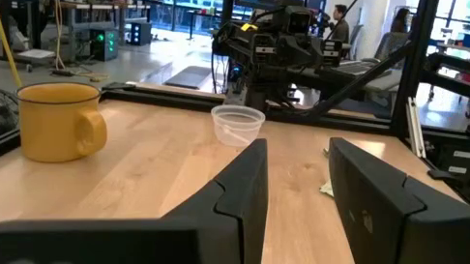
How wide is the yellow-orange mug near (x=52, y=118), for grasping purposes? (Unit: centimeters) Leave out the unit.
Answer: 11.4
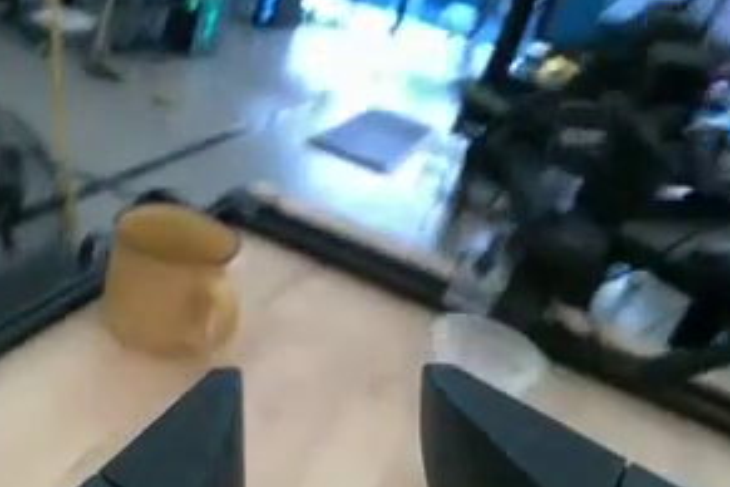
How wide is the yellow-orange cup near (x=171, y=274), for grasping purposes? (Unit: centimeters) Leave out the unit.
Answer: 11.1
